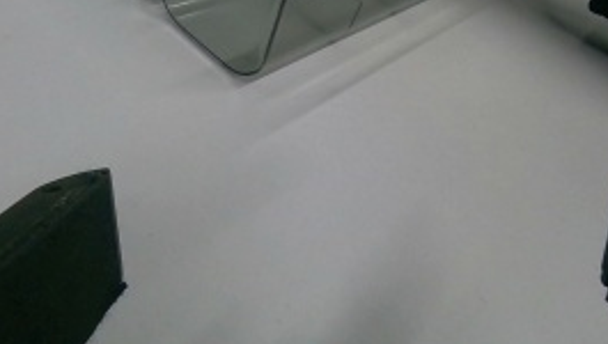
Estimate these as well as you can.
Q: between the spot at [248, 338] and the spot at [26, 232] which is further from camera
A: spot at [248, 338]
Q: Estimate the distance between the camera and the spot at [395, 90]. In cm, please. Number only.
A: 23.3
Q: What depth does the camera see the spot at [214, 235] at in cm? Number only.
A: 15.6
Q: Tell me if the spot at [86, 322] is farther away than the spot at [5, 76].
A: No
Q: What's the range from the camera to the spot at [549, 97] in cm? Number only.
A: 27.4
